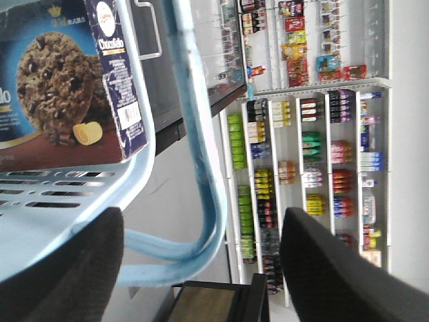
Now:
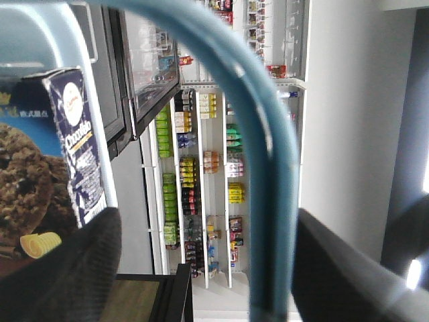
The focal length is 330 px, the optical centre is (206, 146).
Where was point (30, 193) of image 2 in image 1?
[78, 90]
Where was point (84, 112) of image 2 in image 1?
[116, 30]
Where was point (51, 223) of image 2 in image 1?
[93, 114]
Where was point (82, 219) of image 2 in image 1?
[116, 110]
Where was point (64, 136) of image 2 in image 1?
[97, 38]
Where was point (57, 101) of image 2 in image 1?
[92, 12]
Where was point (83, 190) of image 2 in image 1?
[116, 89]
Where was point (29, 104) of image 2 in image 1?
[73, 14]
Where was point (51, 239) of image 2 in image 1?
[94, 128]
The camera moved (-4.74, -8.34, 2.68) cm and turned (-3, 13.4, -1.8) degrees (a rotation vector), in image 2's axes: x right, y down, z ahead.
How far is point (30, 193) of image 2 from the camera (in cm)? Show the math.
Same point in image 1: (78, 90)
Lens distortion: small
Without the rotation = (78, 90) rotated by (3, -13.4, 1.8) degrees = (-21, 57)
Shift in y = 57 - 193 = -136 px
Pixels from centre = 57 - 146 = -89 px
Depth = (focal length * move down - pixels from centre * move ahead) / shift = (330 * (-8.34) - (-89) * 2.68) / (-136) = (-2752.2 - (-238.52)) / (-136) = -2513.68 / (-136) = 18.5 cm
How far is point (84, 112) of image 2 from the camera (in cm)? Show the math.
Same point in image 1: (116, 30)
Lens distortion: small
Without the rotation = (116, 30) rotated by (3, -13.4, 1.8) degrees = (27, -7)
Shift in y = -7 - 112 = -119 px
Pixels from centre = -7 - 146 = -153 px
Depth = (focal length * move down - pixels from centre * move ahead) / shift = (330 * (-8.34) - (-153) * 2.68) / (-119) = (-2752.2 - (-410.04)) / (-119) = -2342.16 / (-119) = 19.7 cm
